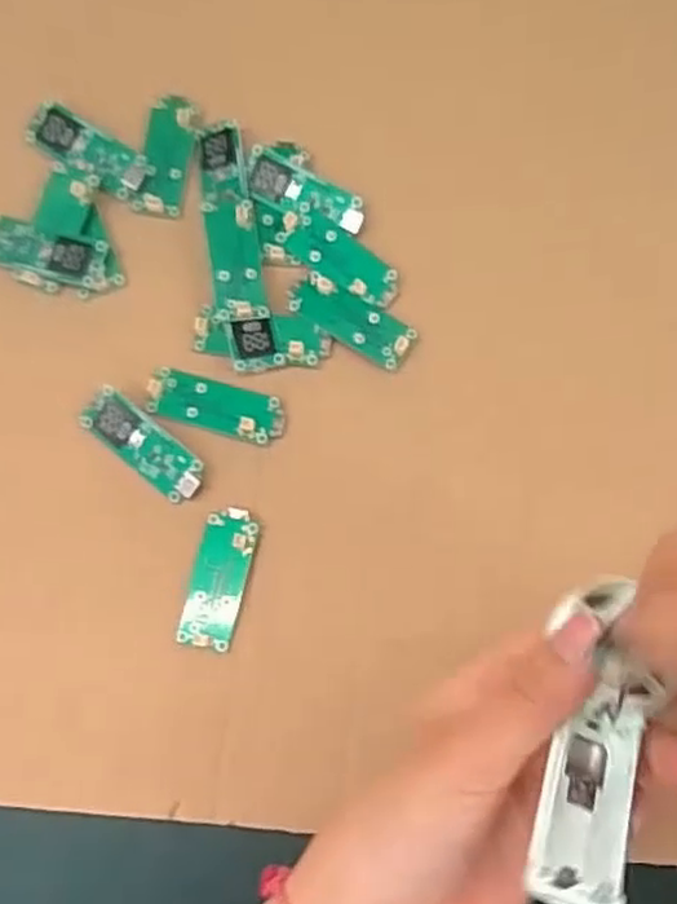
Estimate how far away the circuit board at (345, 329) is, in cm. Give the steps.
Edge pixels: (293, 287), (409, 354)
Physical size ≈ 5.1 cm
Apparent size = √((409 − 293)² + (354 − 287)²) = 134 px
Focal length ≈ 860 px
Distance from the camera = focal length × physical size / apparent size = 860 × 5.1 / 134 = 32.7 cm
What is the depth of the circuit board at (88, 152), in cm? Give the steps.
Edge pixels: (32, 117), (141, 184)
Physical size ≈ 5.0 cm
Apparent size = √((141 − 32)² + (184 − 117)²) = 128 px
Distance from the camera = focal length × physical size / apparent size = 860 × 5.0 / 128 = 33.6 cm
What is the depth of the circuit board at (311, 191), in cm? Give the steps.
Edge pixels: (248, 162), (364, 206)
Physical size ≈ 4.8 cm
Apparent size = √((364 − 248)² + (206 − 162)²) = 124 px
Distance from the camera = focal length × physical size / apparent size = 860 × 4.8 / 124 = 33.3 cm
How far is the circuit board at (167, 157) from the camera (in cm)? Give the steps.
Edge pixels: (178, 96), (155, 214)
Physical size ≈ 4.7 cm
Apparent size = √((178 − 155)² + (214 − 96)²) = 120 px
Distance from the camera = focal length × physical size / apparent size = 860 × 4.7 / 120 = 33.7 cm
